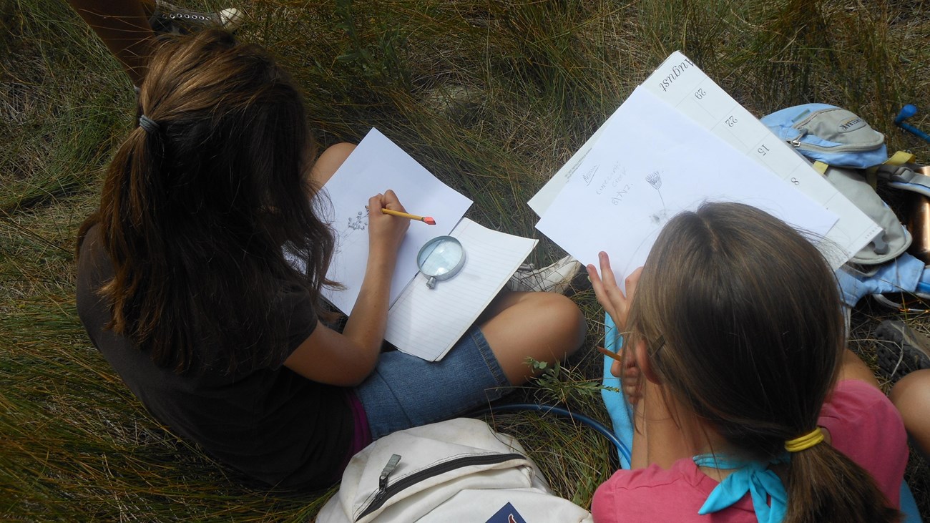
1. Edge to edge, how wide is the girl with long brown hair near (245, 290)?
The breadth of the girl with long brown hair near (245, 290) is about 0.400m.
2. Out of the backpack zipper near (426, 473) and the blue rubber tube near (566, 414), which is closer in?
When the backpack zipper near (426, 473) and the blue rubber tube near (566, 414) are compared by distance to the camera, the closer is the backpack zipper.
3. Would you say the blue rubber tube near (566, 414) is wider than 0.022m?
nope
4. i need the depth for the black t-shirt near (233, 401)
The range from the camera to the black t-shirt near (233, 401) is 0.947m.
